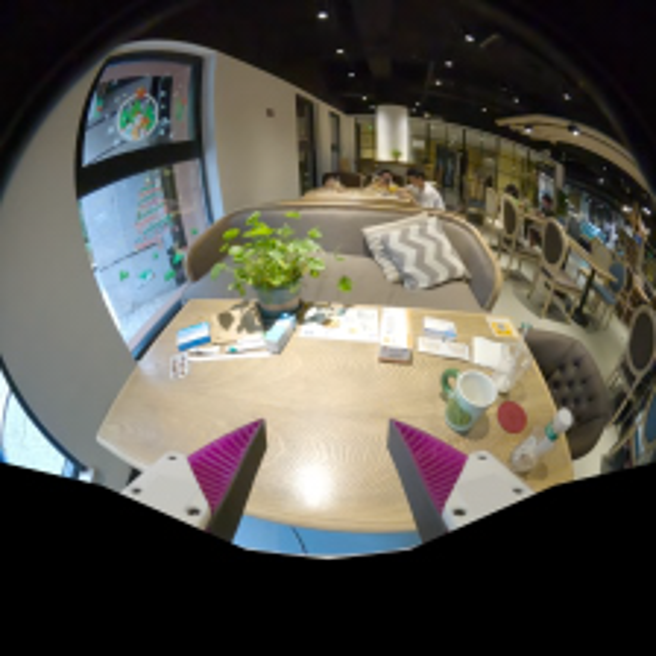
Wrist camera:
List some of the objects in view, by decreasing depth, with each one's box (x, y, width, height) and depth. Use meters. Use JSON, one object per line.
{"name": "wooden dining chair", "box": [498, 196, 44, 79], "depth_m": 2.411}
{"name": "gray sofa", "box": [182, 199, 319, 114], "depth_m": 1.523}
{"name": "gray chevron pillow", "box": [381, 220, 90, 70], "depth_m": 1.278}
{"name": "blue and white box", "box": [425, 316, 32, 24], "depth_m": 0.652}
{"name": "blue and white box", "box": [176, 322, 35, 29], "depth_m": 0.648}
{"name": "blue and white box", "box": [264, 313, 32, 41], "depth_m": 0.626}
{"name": "green potted plant", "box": [211, 211, 114, 108], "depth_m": 0.624}
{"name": "white paper", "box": [471, 337, 36, 32], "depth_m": 0.605}
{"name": "white and green mug", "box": [442, 369, 56, 64], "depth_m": 0.447}
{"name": "red round coaster", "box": [498, 401, 29, 32], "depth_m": 0.438}

